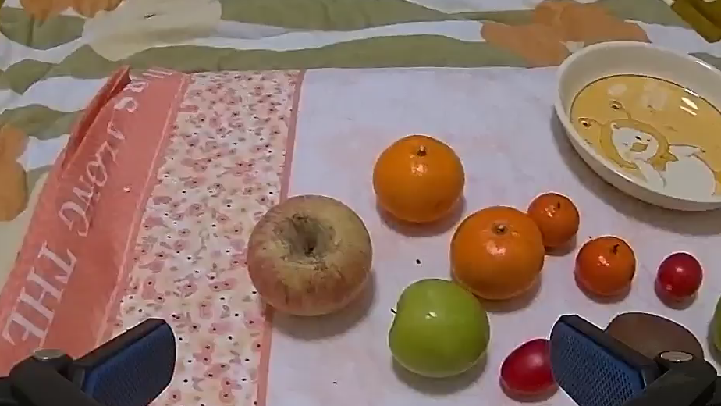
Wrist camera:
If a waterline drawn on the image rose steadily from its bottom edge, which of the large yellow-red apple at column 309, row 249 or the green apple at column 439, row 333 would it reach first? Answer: the green apple
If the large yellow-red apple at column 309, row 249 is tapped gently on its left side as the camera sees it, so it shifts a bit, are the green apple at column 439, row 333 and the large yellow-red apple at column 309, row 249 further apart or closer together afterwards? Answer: closer together
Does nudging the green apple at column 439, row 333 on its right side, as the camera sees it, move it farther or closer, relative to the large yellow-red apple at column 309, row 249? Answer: closer
